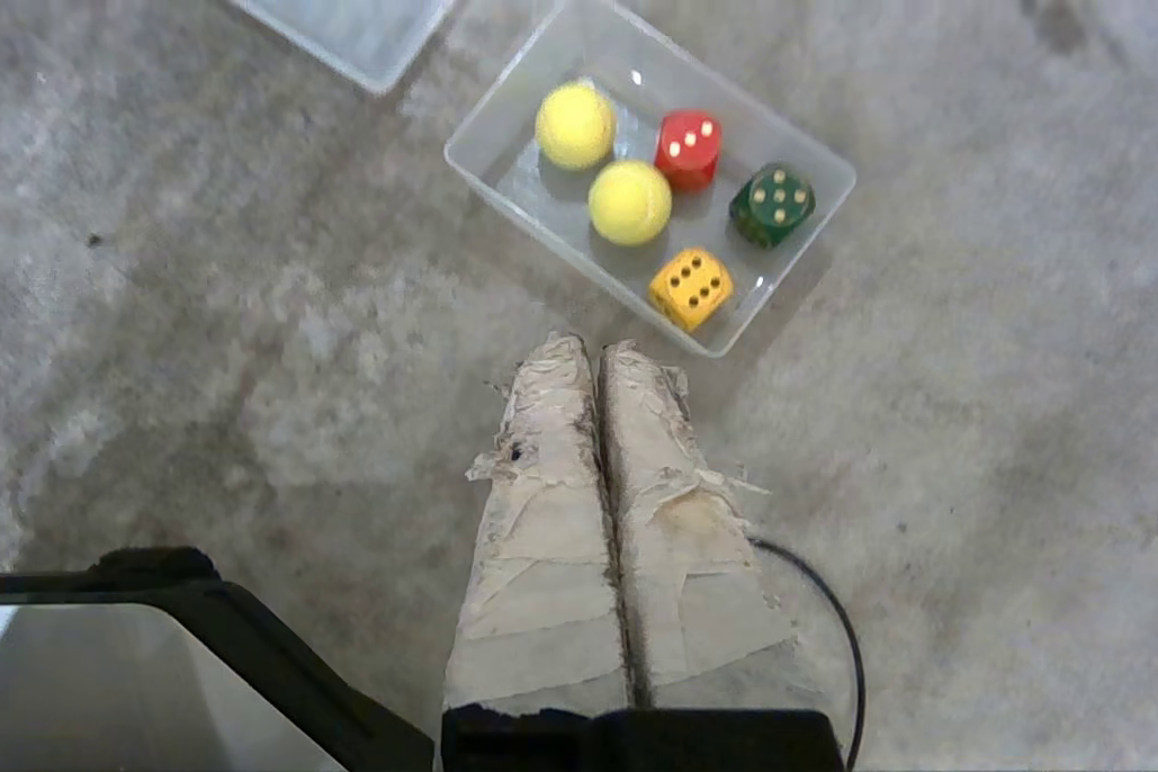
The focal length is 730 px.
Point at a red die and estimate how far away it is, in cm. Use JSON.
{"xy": [690, 133], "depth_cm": 56.1}
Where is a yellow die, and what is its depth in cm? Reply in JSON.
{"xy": [690, 288], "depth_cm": 55.0}
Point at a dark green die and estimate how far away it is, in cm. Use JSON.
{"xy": [770, 206], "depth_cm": 55.2}
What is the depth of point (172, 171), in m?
0.646
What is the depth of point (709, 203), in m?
0.609
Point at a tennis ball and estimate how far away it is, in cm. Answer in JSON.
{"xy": [575, 125], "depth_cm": 56.6}
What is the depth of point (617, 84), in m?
0.614
